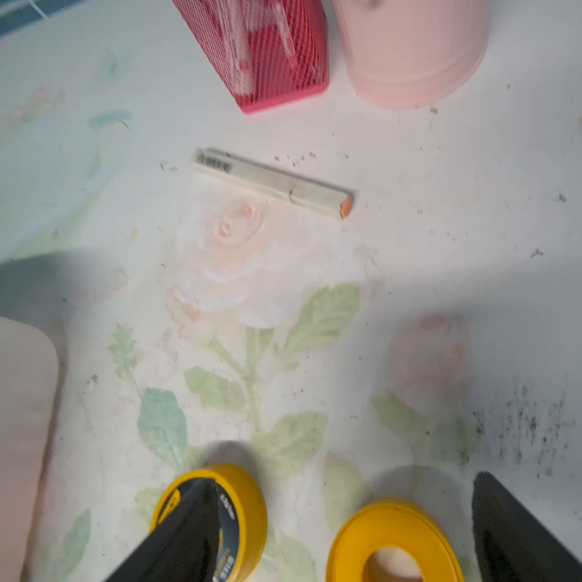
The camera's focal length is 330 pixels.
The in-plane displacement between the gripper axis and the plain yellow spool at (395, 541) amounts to 1.0 in right and 2.3 in down.
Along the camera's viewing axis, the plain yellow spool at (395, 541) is 5.4 in out.
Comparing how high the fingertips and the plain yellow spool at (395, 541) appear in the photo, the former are higher.
